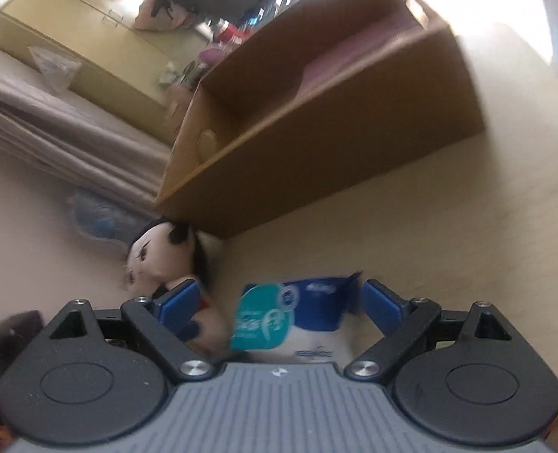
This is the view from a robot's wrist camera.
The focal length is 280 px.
[request] Let me know the depth of the point at 279,185. (in cm) Roughly is fine.
[reply] 32
[request] is the point at 71,164 behind the point at 227,72 depth-wise
(Y/N)
[reply] Y
[request] Find the distance between the point at 90,42 and the point at 279,185. (in cm) Roughly is fine.
[reply] 152
[request] Hey, which is nearer the camera, the point at 175,3 or the point at 349,240?
[reply] point at 349,240
